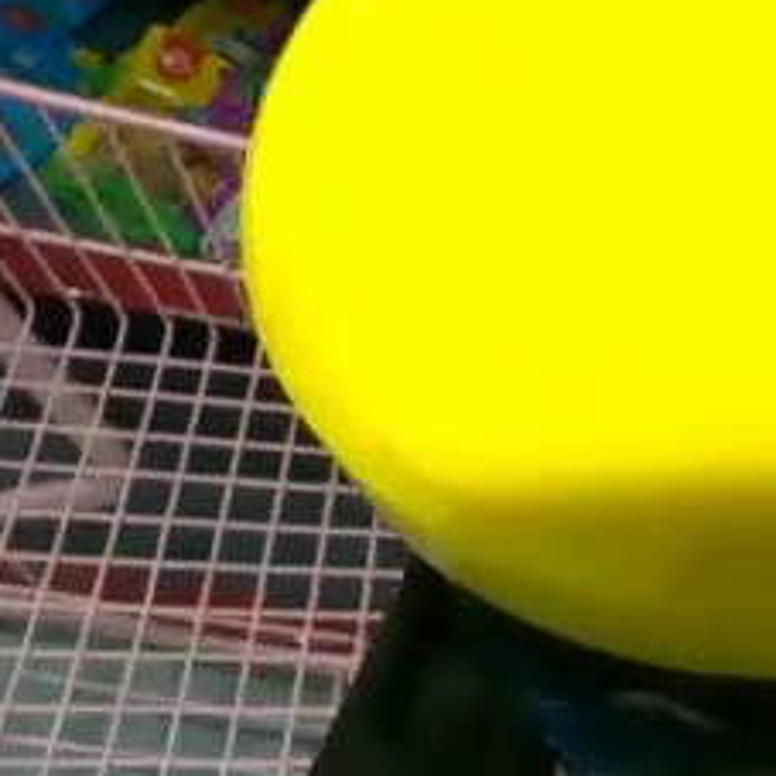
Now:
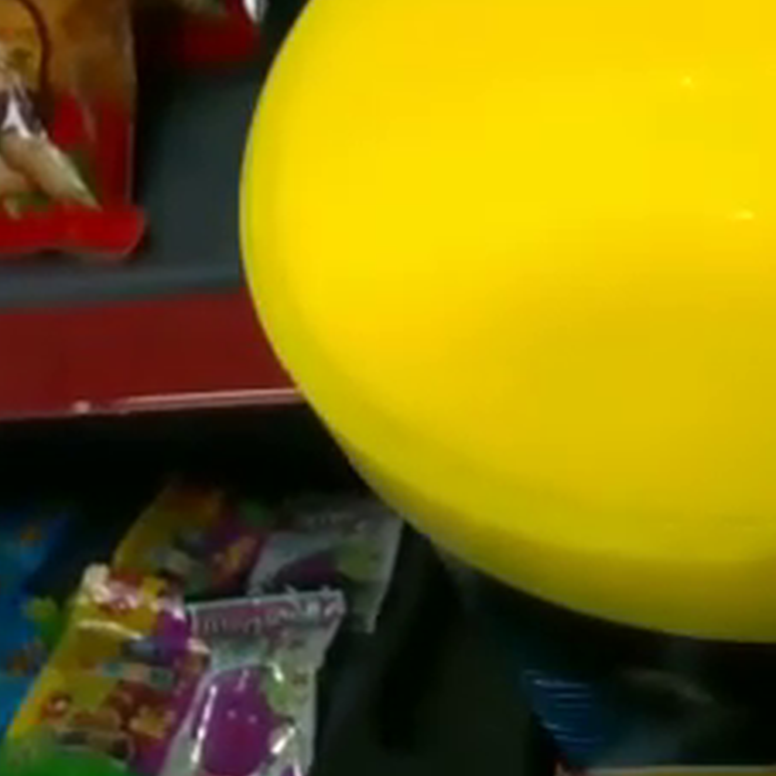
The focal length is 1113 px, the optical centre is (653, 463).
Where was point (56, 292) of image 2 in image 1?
out of view
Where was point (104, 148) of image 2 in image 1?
out of view
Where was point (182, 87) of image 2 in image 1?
out of view
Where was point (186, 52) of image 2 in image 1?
out of view
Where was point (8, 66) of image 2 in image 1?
out of view
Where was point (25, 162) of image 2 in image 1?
out of view
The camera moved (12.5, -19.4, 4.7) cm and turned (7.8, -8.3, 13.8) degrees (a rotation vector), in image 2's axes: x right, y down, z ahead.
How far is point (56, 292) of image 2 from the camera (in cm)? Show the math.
In image 1: out of view, so can't triangulate
Estimated depth ≈ 38.8 cm
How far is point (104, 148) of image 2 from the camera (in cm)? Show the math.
In image 1: out of view, so can't triangulate
Estimated depth ≈ 40.6 cm
